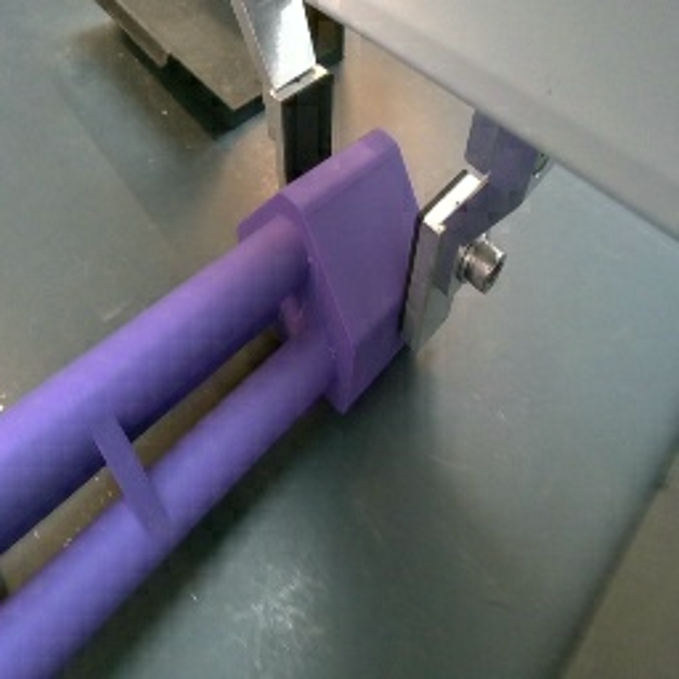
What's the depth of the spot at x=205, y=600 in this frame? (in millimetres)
114 millimetres
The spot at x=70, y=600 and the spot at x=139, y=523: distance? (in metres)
0.018 metres
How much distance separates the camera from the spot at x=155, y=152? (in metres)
0.200 metres
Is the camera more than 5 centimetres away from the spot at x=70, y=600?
Yes
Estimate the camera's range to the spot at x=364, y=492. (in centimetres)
12.8 centimetres
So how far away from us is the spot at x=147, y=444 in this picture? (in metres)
0.134 metres
